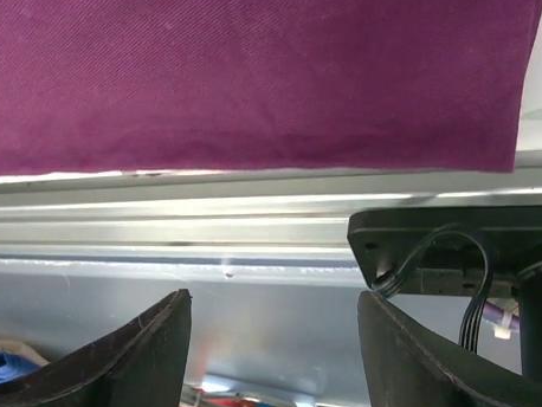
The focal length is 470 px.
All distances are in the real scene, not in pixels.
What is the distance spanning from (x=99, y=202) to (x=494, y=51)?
19.0cm

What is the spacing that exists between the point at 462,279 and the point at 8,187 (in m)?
0.240

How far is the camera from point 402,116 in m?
0.136

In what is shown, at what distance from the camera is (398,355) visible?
96 millimetres

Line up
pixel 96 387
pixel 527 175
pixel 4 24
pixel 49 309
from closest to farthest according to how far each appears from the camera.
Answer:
pixel 96 387 < pixel 4 24 < pixel 527 175 < pixel 49 309

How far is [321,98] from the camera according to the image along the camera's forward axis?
139mm

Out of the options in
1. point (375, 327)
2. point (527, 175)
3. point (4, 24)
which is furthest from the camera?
point (527, 175)

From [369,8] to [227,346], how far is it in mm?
391

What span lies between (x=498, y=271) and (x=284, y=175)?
4.05 inches

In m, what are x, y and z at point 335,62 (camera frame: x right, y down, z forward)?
(0.018, -0.038, 0.130)

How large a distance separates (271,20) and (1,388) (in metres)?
0.101

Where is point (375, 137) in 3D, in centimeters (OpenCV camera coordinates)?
(3.2, -2.0, 14.2)

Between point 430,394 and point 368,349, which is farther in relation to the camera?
point 368,349

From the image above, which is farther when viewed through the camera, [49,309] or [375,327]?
[49,309]

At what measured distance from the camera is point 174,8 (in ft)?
0.412

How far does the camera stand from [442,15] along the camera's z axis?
113mm

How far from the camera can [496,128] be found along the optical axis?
0.131 meters

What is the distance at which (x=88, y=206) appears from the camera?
24.4 cm

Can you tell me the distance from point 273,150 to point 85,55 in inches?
2.54

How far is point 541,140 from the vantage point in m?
0.144

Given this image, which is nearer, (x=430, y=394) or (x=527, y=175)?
(x=430, y=394)

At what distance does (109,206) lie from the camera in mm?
240

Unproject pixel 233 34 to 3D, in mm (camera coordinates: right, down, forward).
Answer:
(-10, -45, 129)
